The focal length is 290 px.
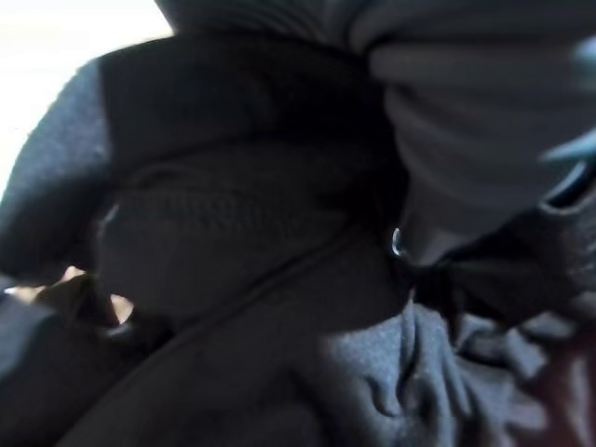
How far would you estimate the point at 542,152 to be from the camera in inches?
2.38

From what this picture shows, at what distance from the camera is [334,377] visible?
3.41 inches

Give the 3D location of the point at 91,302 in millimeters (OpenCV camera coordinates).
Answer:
(-110, 33, 152)

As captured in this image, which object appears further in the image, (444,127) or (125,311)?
(125,311)

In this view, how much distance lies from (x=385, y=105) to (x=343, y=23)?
0.085ft

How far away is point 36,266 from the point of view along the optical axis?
0.339 feet

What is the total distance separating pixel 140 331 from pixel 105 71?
0.091m

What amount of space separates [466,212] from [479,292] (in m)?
0.052

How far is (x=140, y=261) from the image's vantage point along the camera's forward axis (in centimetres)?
8.9

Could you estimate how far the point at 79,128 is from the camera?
8.2cm

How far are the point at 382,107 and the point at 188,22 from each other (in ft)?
0.189

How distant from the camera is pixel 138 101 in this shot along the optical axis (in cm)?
7.8

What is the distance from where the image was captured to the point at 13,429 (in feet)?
0.321

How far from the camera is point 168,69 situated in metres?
0.078

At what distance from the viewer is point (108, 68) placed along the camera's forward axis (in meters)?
0.077

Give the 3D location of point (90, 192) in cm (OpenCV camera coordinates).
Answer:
(-6.3, -1.4, 8.7)

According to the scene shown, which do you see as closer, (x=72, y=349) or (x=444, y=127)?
(x=444, y=127)

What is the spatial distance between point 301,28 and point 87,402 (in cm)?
14.3

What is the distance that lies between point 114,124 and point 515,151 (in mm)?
98

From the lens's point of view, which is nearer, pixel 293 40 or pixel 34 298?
pixel 293 40

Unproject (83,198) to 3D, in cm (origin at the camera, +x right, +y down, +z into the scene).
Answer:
(-6.6, -1.2, 8.8)
